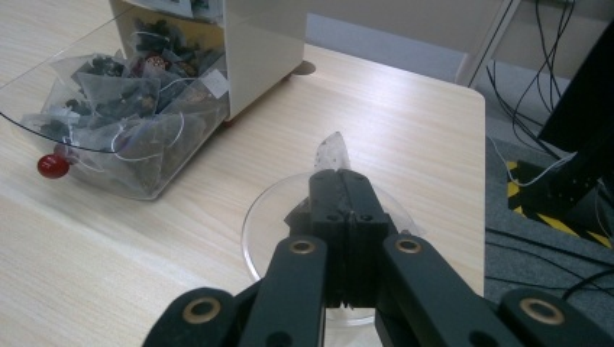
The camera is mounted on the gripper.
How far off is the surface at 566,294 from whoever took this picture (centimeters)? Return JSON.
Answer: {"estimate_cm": 102.1}
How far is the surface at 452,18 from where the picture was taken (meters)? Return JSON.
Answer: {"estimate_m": 1.360}
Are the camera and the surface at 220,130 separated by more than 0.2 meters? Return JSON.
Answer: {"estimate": true}
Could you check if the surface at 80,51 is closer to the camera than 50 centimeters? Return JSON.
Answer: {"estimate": true}
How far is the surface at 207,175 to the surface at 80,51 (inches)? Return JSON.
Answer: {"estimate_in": 5.8}
